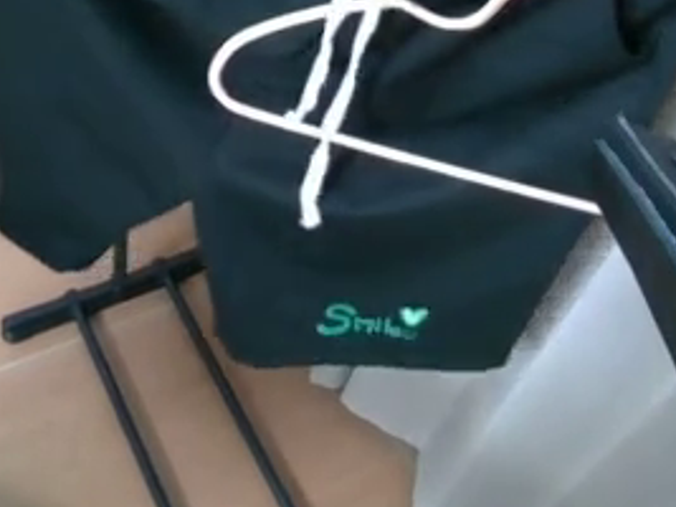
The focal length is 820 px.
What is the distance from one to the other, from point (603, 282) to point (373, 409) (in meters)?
0.608

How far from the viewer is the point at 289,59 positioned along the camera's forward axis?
0.502m

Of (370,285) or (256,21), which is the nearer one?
(256,21)

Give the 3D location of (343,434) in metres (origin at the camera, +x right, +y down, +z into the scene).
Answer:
(0.004, 0.287, 1.352)

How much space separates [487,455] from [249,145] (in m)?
0.612

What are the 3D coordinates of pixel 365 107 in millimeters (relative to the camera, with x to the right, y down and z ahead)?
(17, -92, 520)

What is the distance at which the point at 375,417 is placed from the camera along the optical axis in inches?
51.79

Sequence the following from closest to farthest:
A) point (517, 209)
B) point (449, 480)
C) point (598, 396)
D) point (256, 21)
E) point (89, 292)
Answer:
point (256, 21) → point (517, 209) → point (598, 396) → point (449, 480) → point (89, 292)

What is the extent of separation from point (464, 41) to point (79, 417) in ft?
3.303

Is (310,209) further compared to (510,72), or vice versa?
(310,209)

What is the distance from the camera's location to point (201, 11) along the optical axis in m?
0.487

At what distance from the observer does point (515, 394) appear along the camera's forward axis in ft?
3.080

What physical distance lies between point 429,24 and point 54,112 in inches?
11.45

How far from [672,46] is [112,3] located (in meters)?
0.336

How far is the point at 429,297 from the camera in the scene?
0.672m

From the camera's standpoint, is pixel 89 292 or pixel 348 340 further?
pixel 89 292

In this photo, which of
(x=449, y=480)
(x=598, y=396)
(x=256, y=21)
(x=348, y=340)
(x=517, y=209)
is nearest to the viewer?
(x=256, y=21)

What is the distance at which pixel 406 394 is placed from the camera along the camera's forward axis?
121.2cm

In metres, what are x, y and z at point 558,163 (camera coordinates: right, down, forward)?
(0.138, -0.058, 0.539)

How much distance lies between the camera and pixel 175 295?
4.632 feet

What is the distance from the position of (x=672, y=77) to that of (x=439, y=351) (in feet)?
1.035

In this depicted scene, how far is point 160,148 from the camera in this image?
597 millimetres

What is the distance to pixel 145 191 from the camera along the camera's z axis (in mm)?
647
